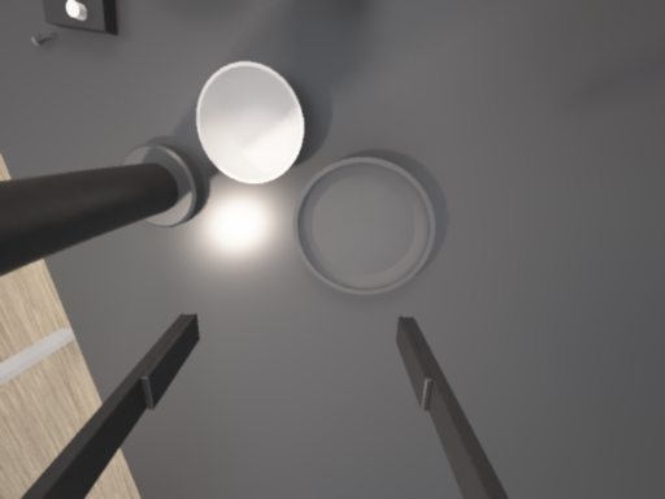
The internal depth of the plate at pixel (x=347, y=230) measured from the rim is 0.012 m.
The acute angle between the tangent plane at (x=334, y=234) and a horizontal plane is 0°.
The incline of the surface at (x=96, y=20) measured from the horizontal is 1°.
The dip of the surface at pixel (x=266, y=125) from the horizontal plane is 0°.
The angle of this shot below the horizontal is 68°.
